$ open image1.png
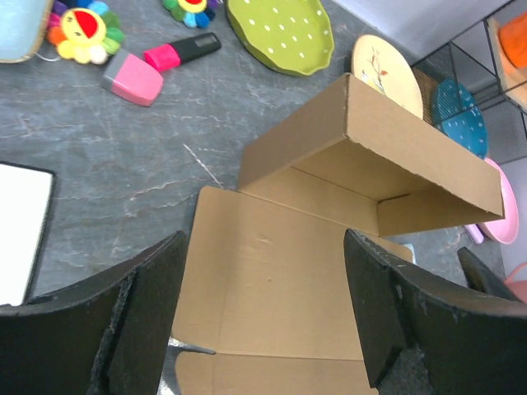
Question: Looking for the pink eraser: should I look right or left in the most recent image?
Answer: Left.

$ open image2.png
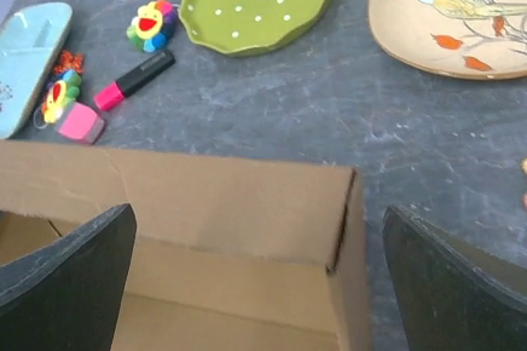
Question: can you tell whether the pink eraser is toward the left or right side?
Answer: Left.

